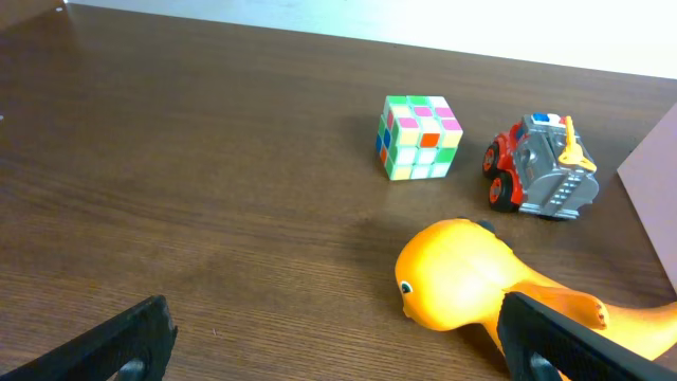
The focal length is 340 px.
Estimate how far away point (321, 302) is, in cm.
23.2
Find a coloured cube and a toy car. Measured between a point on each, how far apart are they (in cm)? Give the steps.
Coloured cube: at (419, 126), depth ≈ 28.9 cm
Toy car: at (540, 167), depth ≈ 26.3 cm
Offset across the image ≈ 9.4 cm
Depth offset = 28.9 - 26.3 = 2.6 cm
Straight-line distance = √(offset across the image² + depth offset²) = √(9.4² + 2.6²) = 9.8 cm
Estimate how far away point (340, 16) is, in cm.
54.1
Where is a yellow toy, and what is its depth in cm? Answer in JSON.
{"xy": [459, 269], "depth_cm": 19.2}
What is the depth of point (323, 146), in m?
0.351
